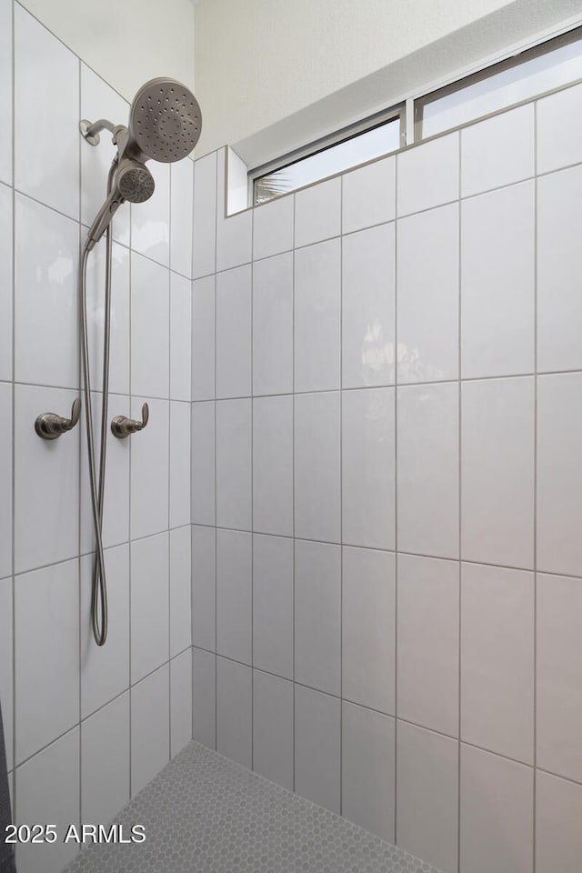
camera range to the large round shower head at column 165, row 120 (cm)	93.4
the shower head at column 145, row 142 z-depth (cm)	95.6
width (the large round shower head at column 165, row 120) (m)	0.163
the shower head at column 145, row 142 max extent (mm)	372
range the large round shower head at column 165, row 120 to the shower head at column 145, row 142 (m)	0.058
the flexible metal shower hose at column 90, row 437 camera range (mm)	1088
